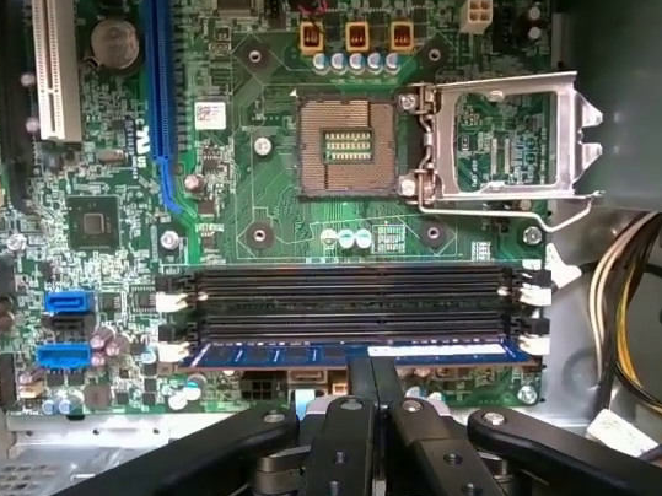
i need the depth for the ram at column 457, row 354
[A] 860mm [B] 402mm [C] 188mm [D] 88mm
[C] 188mm
Is the breadth of the processor socket at column 346, row 144 smaller than 50mm?
[A] No [B] Yes
[B] Yes
In this picture, how far from the camera is the processor socket at column 346, row 144?
[A] 111mm [B] 204mm
[B] 204mm
Distance of the motherboard at column 249, row 184 from the lens?
[A] 391mm [B] 206mm
[B] 206mm
